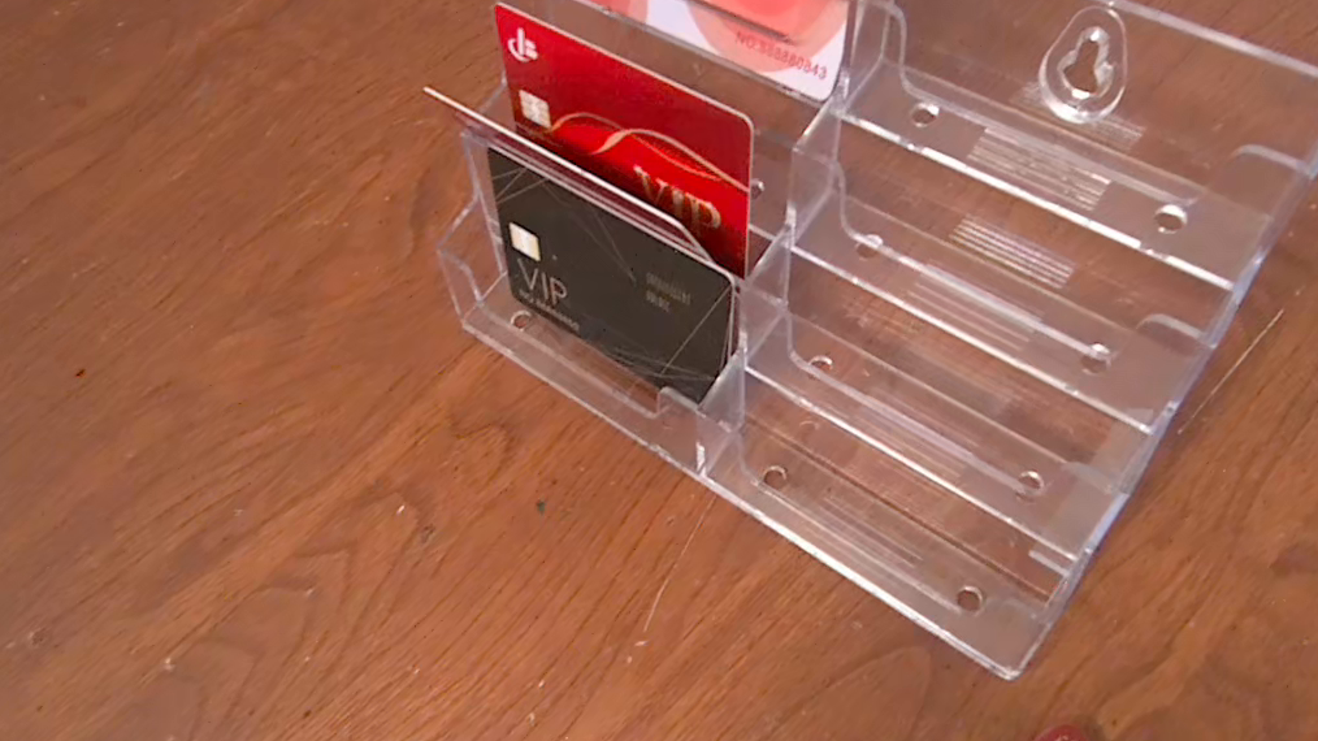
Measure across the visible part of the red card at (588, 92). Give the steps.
Actual size: about 8.6 cm
Edge pixels: (498, 32), (749, 201)
Size in pixels = sqrt((749 - 498)^2 + (201 - 32)^2) = 303 px
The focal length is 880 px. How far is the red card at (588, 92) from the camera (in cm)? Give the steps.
Depth = focal length * actual size / size in pixels = 880 * 8.6 / 303 = 25.0 cm
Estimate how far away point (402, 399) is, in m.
0.28
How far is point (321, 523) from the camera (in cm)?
26.8
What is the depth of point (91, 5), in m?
0.39
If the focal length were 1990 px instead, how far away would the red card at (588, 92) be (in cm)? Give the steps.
Depth = focal length * actual size / size in pixels = 1990 * 8.6 / 303 = 56.5 cm
